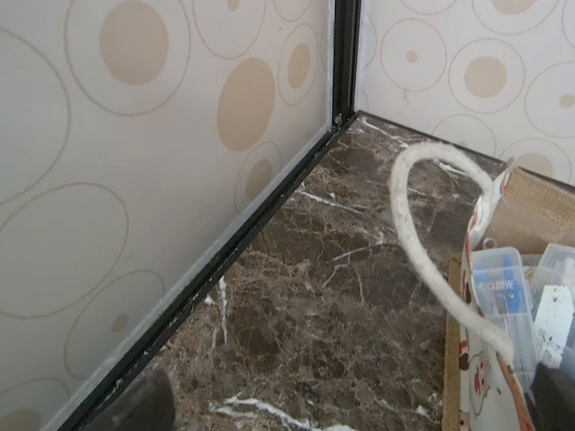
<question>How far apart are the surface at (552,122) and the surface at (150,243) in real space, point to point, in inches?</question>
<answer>20.7 in</answer>
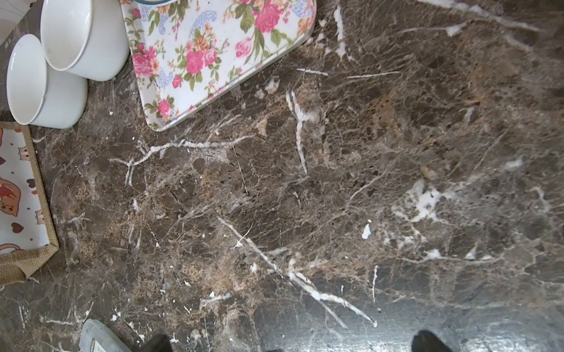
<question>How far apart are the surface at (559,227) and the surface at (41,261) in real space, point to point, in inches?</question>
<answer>24.6 in</answer>
